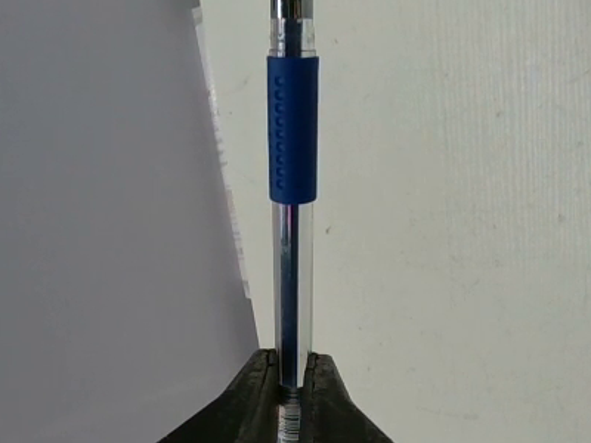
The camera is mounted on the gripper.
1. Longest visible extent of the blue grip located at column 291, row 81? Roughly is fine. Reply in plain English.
That's around 3 cm.
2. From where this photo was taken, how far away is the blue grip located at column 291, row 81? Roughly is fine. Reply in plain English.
It's roughly 11 cm from the lens.
